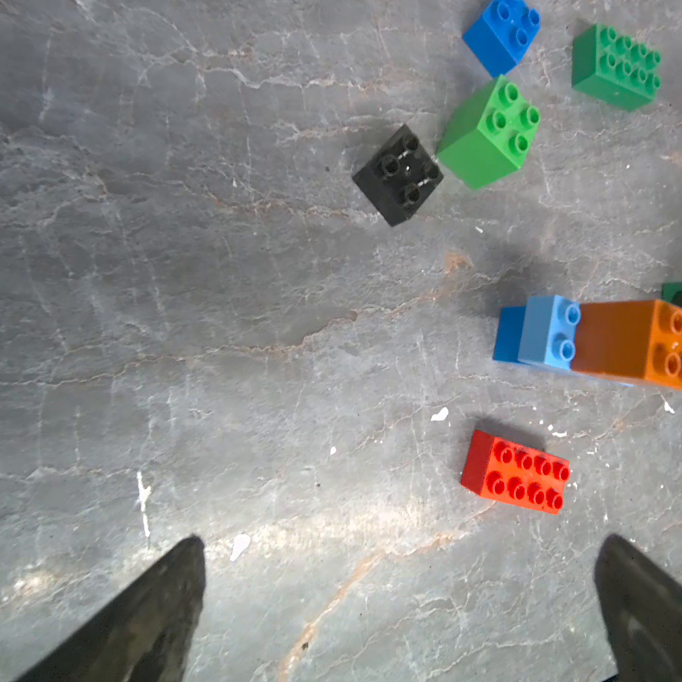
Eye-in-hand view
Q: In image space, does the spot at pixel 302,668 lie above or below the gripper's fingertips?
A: Below.
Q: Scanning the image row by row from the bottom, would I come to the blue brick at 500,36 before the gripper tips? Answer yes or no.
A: No.
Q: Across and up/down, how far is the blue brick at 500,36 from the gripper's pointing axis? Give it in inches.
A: Right 2 inches; up 5 inches.
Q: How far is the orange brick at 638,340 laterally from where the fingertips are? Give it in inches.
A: Right 4 inches.
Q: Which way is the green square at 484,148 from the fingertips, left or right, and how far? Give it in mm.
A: Right 44 millimetres.
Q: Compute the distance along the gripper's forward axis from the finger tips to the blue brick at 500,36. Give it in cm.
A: 21 centimetres.
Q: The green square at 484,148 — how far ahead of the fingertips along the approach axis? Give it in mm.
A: 158 millimetres.
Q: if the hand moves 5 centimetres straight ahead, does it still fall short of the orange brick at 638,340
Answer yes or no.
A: Yes.
